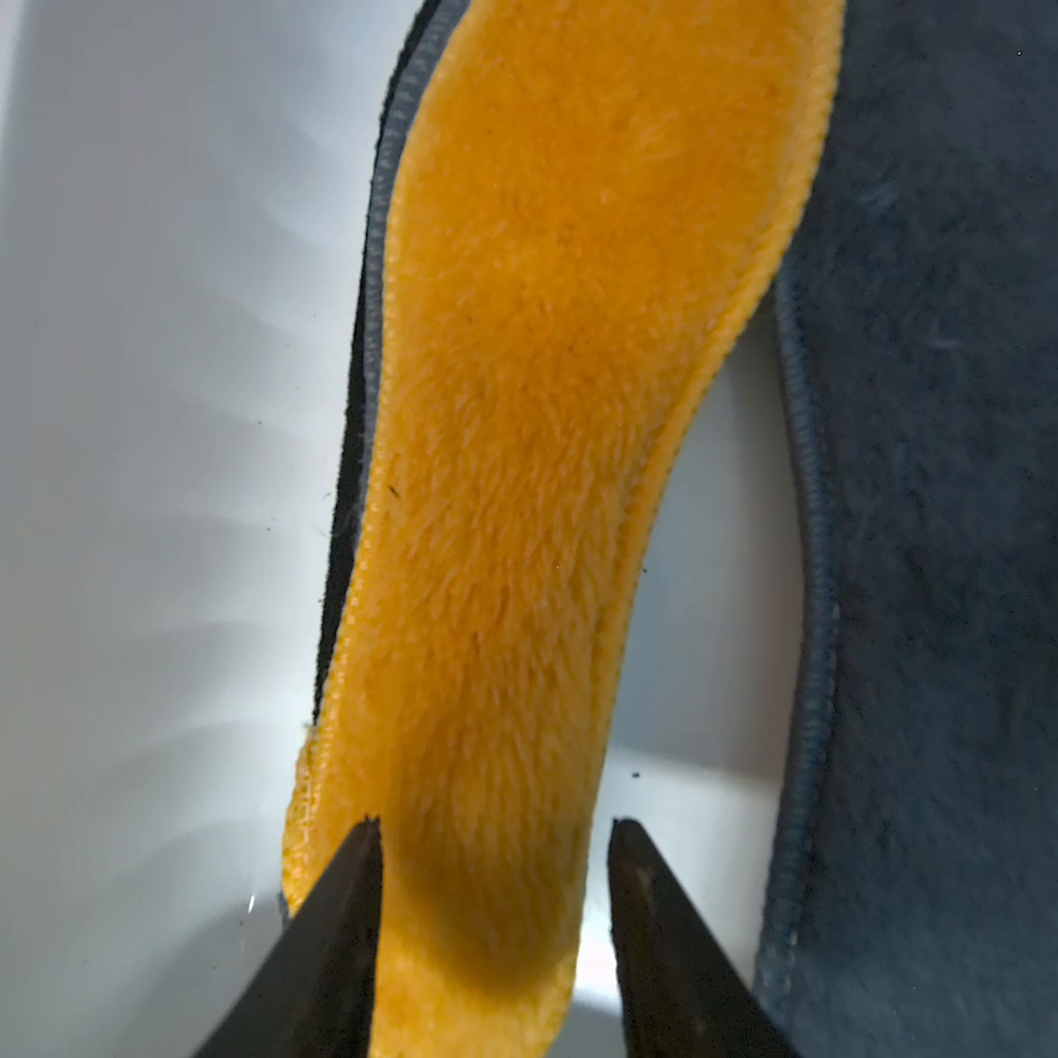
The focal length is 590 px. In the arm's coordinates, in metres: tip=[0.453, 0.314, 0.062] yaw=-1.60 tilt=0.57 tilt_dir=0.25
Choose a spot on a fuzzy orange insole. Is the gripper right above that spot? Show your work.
Fuzzy orange insole: at (616, 134)
Where the gripper would land: (500, 857)
Offset right in the picture: about 0.020 m
Offset up in the picture: about 0.114 m
Picture right, in the arm's axes = (cos(yaw), sin(yaw)) = (cos(-1.60), sin(-1.60)) = (-0.029, -1.000)
Picture up, in the arm's axes = (-sin(yaw), cos(yaw)) = (1.000, -0.029)
Move = offset right * picture right + offset up * picture up = 0.020 * (-0.029, -1.000) + 0.114 * (1.000, -0.029) = (0.113, -0.023) m
Target = tip + move = (0.453, 0.314) + (0.113, -0.023) = (0.566, 0.291) m
Distance to move = sqrt(0.113^2 + (-0.023)^2) = 0.115 m
Lined up (within 0.02 m)? 0.115 >= 0.02, so no
